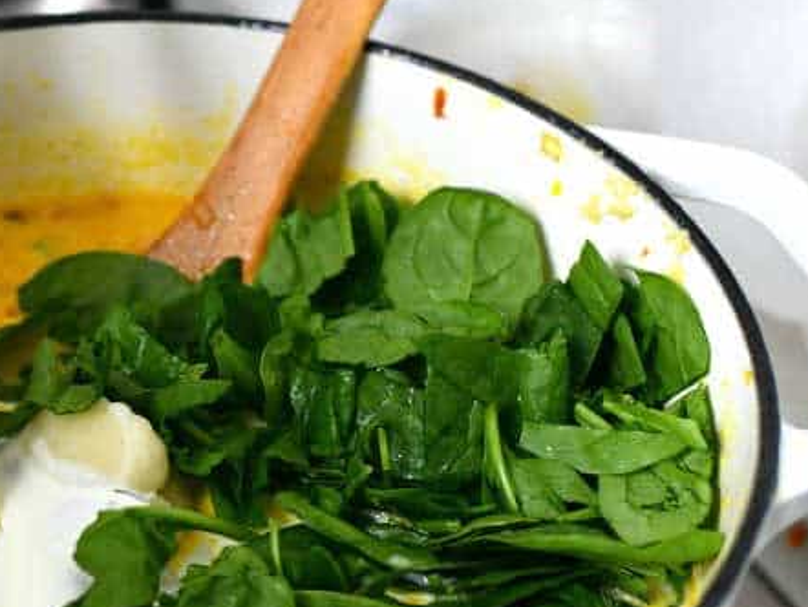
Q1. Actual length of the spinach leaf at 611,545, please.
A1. 4.3 cm

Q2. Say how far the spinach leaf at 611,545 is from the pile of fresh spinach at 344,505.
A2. 5.5 cm

